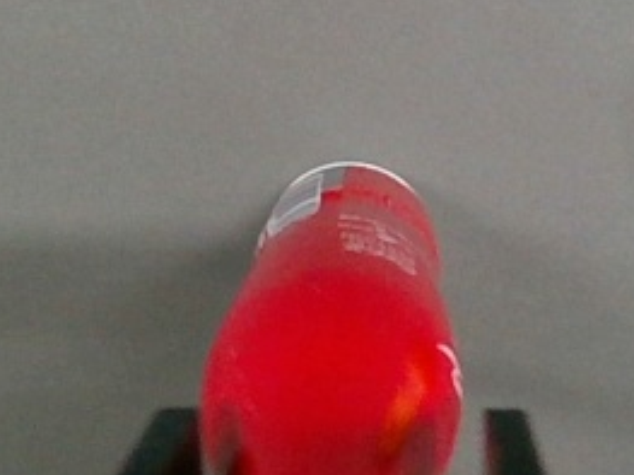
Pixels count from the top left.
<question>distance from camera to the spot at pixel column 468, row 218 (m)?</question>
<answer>Maybe 0.287 metres.</answer>
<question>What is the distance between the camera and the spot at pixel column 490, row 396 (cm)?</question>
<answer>The depth is 30.3 centimetres.</answer>
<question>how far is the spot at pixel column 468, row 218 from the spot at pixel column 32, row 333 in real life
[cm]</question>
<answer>14.2 centimetres or so.</answer>
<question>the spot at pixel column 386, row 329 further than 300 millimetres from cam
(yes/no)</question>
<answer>No</answer>
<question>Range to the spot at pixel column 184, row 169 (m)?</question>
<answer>Around 0.287 metres.</answer>
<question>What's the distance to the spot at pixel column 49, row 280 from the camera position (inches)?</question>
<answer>The camera is 11.8 inches from the spot at pixel column 49, row 280.</answer>
